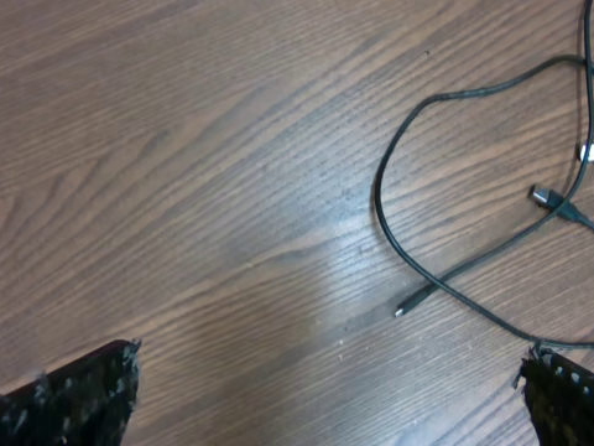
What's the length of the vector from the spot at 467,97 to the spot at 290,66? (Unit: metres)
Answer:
Roughly 0.143 m.
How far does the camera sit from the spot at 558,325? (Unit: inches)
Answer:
Maybe 11.4 in.
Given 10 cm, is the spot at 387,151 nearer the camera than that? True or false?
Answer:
False.
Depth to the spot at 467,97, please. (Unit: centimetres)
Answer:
Somewhere near 31.0 cm.
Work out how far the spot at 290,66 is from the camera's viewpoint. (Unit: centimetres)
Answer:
Roughly 31.8 cm from the viewpoint.
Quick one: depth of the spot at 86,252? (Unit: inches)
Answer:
About 12.1 in from the camera.
